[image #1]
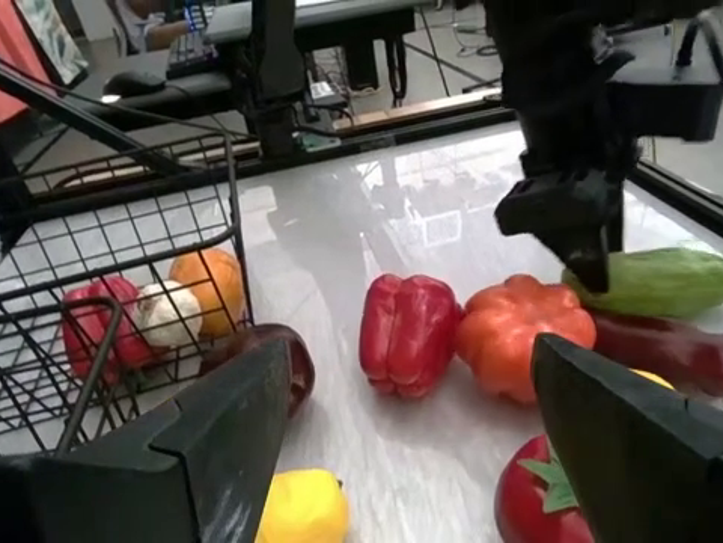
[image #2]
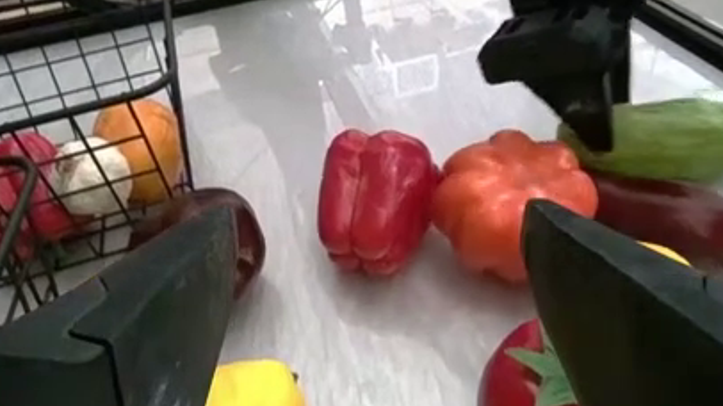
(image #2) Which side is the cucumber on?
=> Right.
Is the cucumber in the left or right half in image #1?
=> Right.
